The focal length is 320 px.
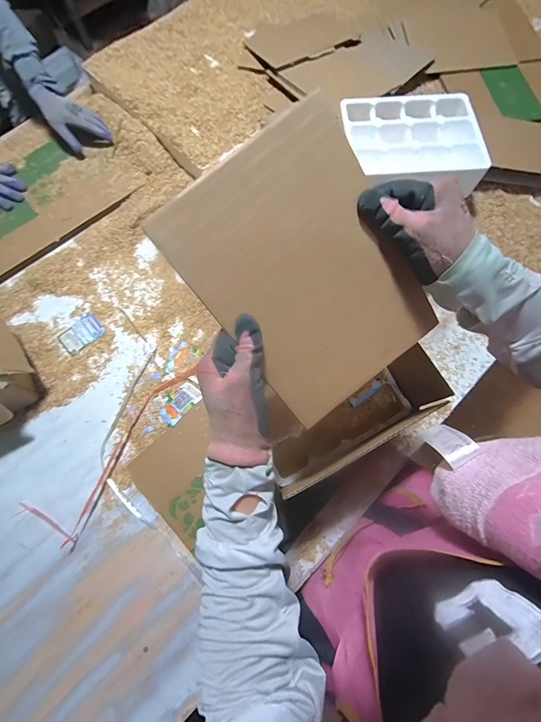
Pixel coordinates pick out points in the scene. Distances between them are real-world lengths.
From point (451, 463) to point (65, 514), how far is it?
0.623 meters

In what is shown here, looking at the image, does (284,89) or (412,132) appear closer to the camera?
(412,132)

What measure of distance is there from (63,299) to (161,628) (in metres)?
0.651

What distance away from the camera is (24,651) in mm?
513

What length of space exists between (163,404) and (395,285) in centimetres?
47.3

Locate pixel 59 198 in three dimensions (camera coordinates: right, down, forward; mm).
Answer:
(-496, -381, 760)

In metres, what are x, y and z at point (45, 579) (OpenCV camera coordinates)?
(-0.377, 0.367, 0.543)

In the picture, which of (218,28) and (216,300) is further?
(218,28)

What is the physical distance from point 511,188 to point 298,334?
663mm

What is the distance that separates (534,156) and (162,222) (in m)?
0.869

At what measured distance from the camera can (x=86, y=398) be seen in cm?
63.6

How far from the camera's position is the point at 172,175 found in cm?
76.6

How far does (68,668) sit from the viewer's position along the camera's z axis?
506 mm

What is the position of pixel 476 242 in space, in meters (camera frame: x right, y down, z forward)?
(0.169, -0.097, 0.266)

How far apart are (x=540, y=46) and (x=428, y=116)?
1.652 ft

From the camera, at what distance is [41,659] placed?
20.14 inches

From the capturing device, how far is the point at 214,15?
0.855m

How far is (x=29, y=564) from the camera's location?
551 mm

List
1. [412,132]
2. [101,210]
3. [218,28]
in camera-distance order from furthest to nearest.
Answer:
1. [218,28]
2. [101,210]
3. [412,132]

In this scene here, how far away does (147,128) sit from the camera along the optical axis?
0.761 meters

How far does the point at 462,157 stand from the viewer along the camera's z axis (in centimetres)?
57.3

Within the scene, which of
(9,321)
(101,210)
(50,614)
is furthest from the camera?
(101,210)

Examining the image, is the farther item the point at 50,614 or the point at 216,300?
the point at 50,614
